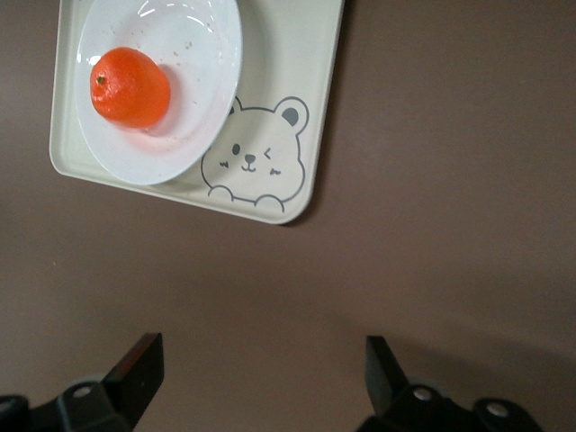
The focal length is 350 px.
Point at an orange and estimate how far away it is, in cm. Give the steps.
Location: (129, 85)
Edges: (130, 48), (130, 127)
Apparent size = 127 - 48 = 79 px
Real size ≈ 7.2 cm
Depth = focal length × real size / apparent size = 350 × 7.2 / 79 = 31.9 cm
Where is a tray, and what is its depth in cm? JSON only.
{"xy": [255, 175], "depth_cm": 32.3}
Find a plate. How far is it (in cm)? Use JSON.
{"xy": [193, 36], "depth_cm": 34.6}
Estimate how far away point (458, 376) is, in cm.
25.4
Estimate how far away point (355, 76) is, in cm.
28.1
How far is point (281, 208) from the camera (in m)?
0.310
